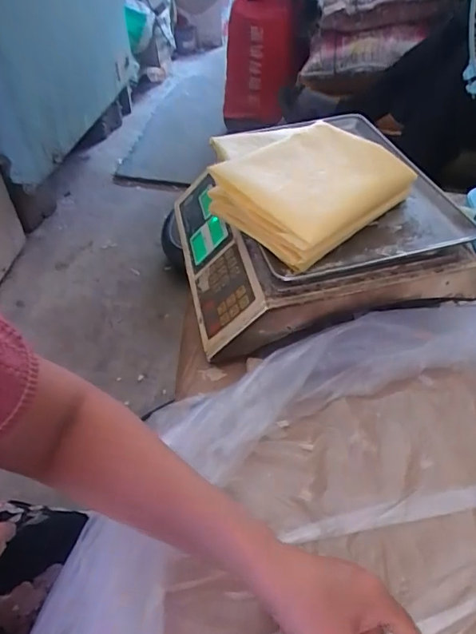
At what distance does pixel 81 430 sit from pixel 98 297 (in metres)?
0.97

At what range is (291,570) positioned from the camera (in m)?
0.32

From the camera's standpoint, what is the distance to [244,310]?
1.698 feet

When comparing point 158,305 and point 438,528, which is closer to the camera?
point 438,528

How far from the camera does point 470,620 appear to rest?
15.01 inches

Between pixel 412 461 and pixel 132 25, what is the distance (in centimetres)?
197.3

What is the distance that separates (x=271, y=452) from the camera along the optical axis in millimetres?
471

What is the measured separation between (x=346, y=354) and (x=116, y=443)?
280 millimetres

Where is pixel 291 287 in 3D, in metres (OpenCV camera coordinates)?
(0.059, -0.033, 0.512)

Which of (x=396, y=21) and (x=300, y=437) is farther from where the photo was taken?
(x=396, y=21)

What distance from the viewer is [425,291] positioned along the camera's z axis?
527 millimetres

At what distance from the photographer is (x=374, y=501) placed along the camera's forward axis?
44.6 cm

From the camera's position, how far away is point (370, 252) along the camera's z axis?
51.2 centimetres

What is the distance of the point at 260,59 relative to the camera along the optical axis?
5.128 ft

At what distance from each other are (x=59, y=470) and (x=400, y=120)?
45.09 inches

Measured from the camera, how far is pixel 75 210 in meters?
1.59

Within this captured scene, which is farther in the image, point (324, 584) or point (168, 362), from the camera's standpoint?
point (168, 362)

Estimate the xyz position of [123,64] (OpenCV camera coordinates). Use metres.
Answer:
(-0.419, -0.925, 1.708)

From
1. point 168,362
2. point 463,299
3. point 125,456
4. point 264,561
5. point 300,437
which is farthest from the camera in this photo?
point 168,362

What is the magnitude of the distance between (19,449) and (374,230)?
426mm

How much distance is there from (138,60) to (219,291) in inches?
74.50

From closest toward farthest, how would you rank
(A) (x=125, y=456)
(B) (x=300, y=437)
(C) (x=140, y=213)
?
(A) (x=125, y=456) → (B) (x=300, y=437) → (C) (x=140, y=213)

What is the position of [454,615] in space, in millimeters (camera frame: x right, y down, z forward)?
(177, 245, 383)
